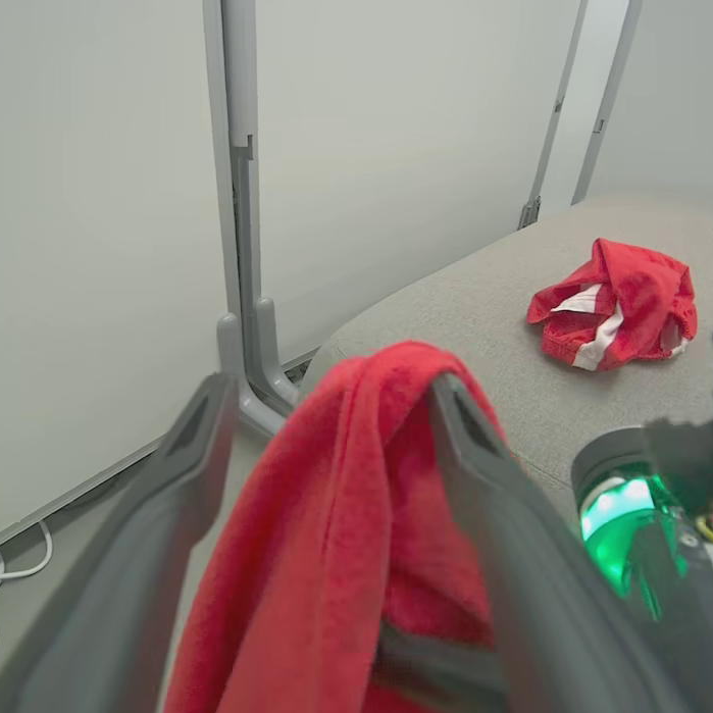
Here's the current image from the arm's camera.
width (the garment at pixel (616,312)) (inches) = 7.2
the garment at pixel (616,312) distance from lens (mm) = 460
